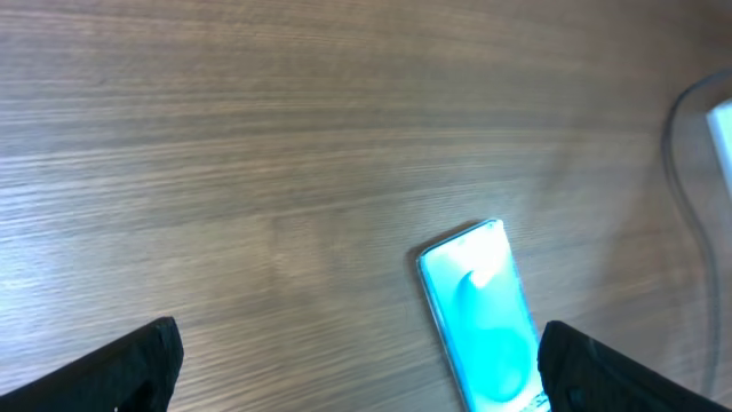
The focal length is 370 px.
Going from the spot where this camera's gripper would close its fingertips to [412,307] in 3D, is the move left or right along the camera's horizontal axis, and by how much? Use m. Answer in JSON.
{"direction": "right", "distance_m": 0.030}

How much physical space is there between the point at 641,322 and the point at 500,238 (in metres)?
0.184

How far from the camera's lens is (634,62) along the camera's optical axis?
36.8 centimetres

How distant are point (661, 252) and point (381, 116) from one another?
0.314 meters

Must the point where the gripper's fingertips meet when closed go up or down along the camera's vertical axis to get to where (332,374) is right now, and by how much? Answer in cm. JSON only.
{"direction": "down", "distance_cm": 6.1}

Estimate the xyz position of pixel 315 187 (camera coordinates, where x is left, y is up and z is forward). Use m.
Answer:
(0.030, 0.012, 0.217)

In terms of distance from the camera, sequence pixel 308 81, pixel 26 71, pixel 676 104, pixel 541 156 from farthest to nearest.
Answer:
pixel 676 104 > pixel 541 156 > pixel 308 81 > pixel 26 71

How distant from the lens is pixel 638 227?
34.2 cm

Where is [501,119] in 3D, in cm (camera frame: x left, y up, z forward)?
(-10.3, 6.7, 28.4)

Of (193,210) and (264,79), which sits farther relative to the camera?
(264,79)

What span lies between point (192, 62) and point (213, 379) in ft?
0.541

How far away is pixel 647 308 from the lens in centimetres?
33.5

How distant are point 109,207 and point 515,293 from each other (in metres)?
0.251

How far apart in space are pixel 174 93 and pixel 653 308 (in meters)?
0.421

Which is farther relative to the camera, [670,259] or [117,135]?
[670,259]

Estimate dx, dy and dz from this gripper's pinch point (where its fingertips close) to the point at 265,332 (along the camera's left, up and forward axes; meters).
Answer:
(0.053, -0.033, 0.102)

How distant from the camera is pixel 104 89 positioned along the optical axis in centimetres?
17.9

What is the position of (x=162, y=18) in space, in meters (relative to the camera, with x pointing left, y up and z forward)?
(0.107, 0.099, 0.193)

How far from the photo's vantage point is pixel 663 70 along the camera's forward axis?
1.274ft

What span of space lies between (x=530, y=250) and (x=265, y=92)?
0.718ft

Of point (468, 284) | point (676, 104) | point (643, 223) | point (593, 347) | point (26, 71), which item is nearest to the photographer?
point (593, 347)

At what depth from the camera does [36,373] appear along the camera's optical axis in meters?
0.158

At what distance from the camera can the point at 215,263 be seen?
19.1cm

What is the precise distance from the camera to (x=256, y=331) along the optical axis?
196 millimetres

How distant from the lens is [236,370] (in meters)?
0.190

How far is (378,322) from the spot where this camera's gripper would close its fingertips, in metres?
0.135

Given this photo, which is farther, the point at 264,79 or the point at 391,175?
the point at 391,175
